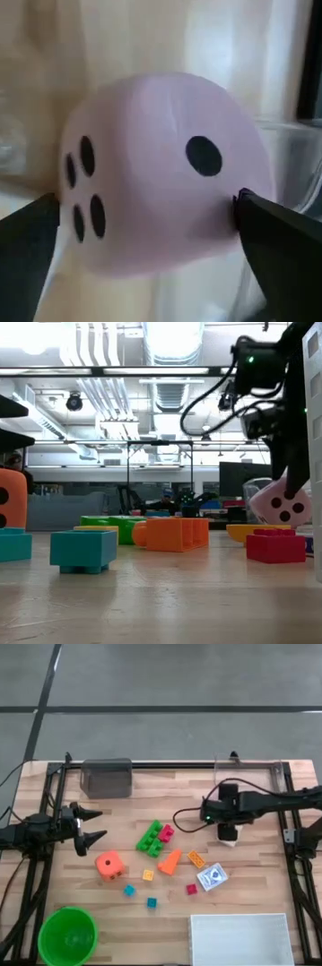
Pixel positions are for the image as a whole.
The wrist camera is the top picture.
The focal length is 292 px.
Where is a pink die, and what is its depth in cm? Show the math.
Location: (162, 170)
Endpoints: (130, 78), (186, 261)
Span in the image = sqrt((186 - 130)^2 + (261 - 78)^2) = 191 px
Physical span ≈ 6.6 cm
Distance = focal length * physical span / span in the image = 292 * 6.6 / 191 = 10.1 cm
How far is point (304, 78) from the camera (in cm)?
26.9
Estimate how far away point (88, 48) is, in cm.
16.7
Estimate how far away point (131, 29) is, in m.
0.176
